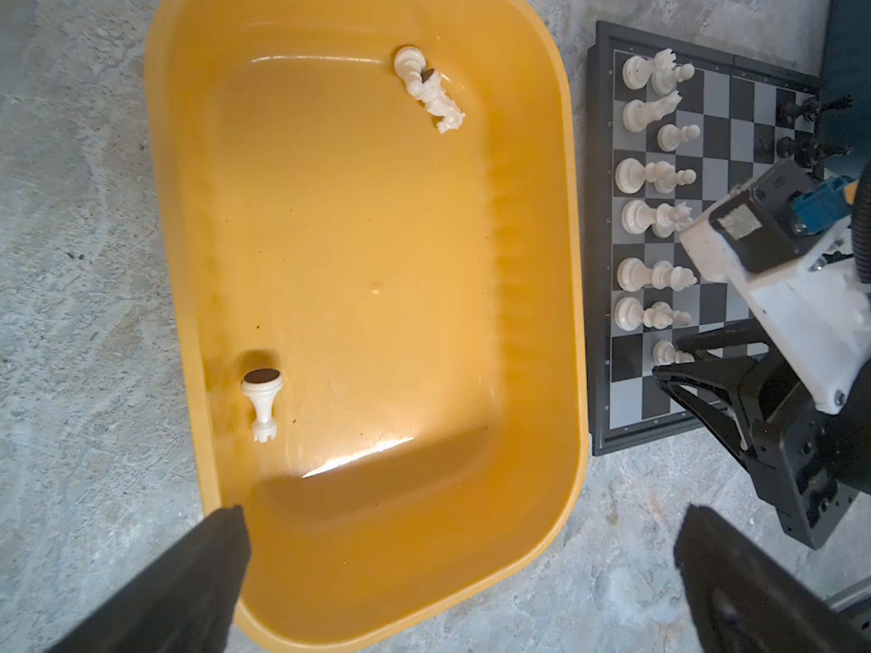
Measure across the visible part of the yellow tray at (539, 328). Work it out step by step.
Physical size ≈ 16.3 cm
Opposite edges: (175, 307), (579, 267)
Size in pixels = √((579 − 175)² + (307 − 267)²) = 406 px
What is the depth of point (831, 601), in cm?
47.4
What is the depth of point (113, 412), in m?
0.194
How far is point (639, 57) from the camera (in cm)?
28.2
